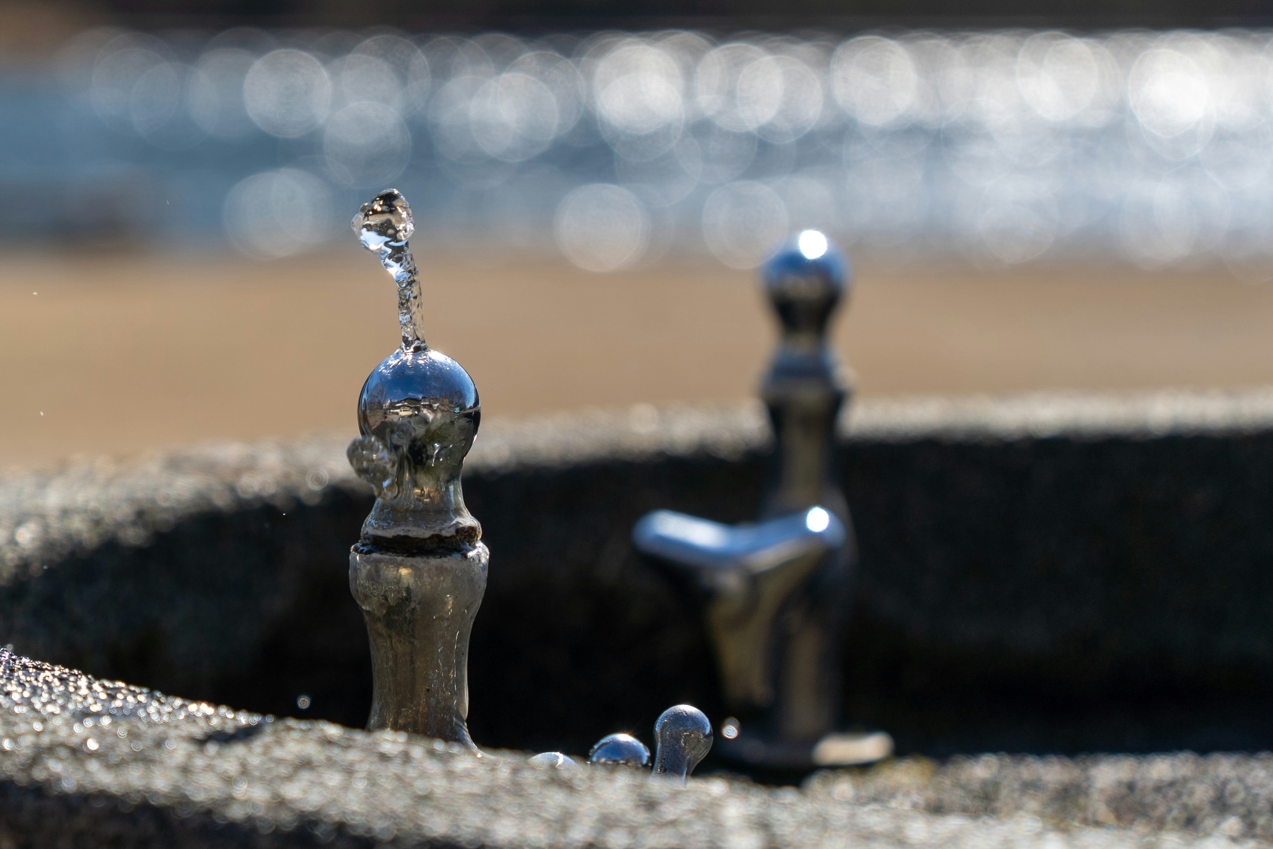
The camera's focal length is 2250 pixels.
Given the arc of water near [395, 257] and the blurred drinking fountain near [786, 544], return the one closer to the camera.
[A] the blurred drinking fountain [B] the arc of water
[B]
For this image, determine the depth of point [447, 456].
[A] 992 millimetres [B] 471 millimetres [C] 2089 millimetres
[B]
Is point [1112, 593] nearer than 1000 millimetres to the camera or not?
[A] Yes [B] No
[A]
